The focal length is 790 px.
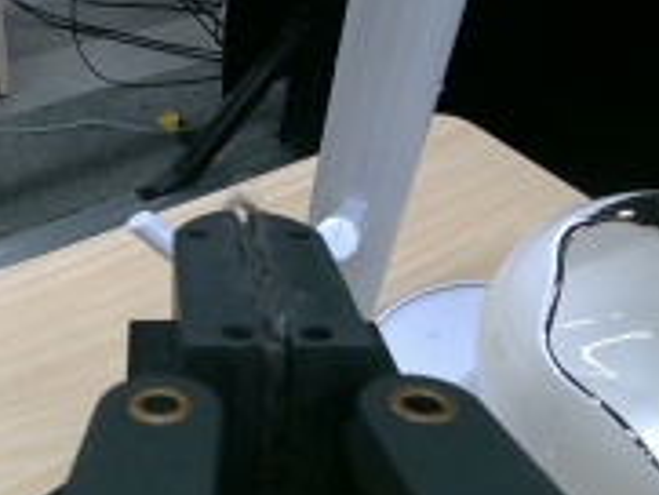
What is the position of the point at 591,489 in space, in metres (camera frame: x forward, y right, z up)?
(0.298, 0.088, -0.084)

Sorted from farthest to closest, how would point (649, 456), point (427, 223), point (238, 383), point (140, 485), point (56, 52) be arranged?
point (56, 52), point (427, 223), point (649, 456), point (238, 383), point (140, 485)

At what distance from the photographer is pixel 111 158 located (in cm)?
161.1

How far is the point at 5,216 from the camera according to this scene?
142.6 cm

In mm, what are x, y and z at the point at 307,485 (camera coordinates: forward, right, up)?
(84, -3, -25)

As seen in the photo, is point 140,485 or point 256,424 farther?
point 256,424

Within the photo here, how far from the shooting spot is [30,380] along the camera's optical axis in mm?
352

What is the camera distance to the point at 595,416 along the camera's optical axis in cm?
28.2

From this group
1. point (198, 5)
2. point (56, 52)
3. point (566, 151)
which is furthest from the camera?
point (198, 5)

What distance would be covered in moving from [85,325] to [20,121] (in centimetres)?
141.9

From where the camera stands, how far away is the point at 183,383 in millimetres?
74

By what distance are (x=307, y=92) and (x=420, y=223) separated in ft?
3.53

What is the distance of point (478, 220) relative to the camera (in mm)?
497

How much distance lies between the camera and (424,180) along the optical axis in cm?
51.7

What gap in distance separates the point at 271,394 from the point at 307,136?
151.9 cm

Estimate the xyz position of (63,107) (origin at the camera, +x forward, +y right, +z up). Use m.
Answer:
(1.714, -0.602, 0.318)

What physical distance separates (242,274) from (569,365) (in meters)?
0.30

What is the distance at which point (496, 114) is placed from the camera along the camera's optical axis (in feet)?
4.11

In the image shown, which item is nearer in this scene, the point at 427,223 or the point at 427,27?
the point at 427,27

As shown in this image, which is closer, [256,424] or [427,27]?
[256,424]

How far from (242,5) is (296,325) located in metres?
1.50

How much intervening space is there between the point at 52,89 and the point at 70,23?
0.32 m

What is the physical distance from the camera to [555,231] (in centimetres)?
31.9
